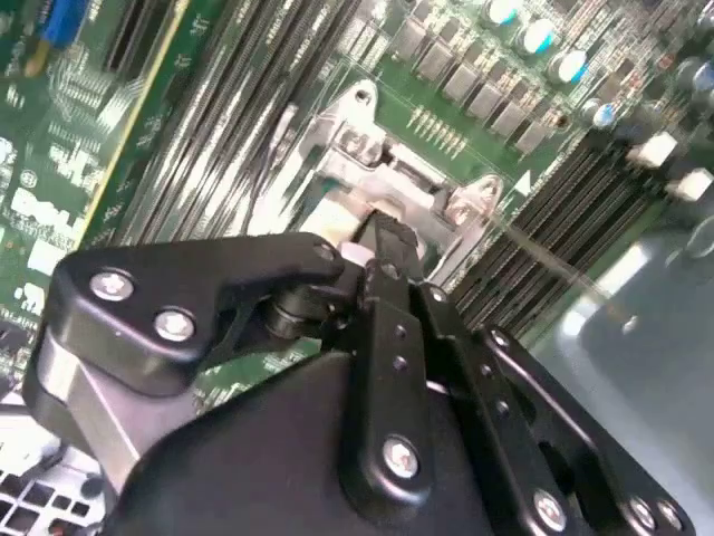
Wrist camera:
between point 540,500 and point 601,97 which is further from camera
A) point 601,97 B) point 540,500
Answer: A) point 601,97
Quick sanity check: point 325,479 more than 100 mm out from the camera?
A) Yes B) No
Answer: B) No
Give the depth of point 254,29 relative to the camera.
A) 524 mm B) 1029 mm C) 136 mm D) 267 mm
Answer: C) 136 mm
